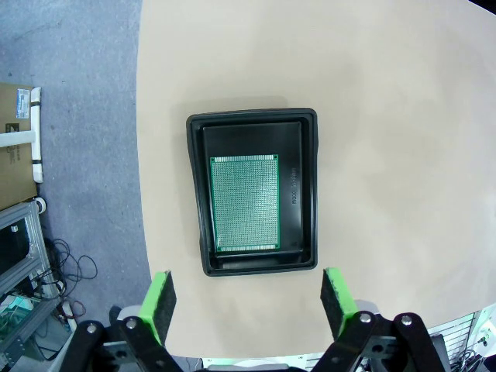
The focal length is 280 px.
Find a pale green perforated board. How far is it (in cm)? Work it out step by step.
Pixel: (245, 181)
Edges: (243, 156), (248, 249)
Apparent span = √((248 - 243)² + (249 - 156)²) = 93 px
True span ≈ 11.6 cm
Depth = focal length × true span / apparent span = 280 × 11.6 / 93 = 34.9 cm
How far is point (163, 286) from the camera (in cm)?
12.5
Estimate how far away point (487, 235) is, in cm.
36.9
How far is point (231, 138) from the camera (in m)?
0.311
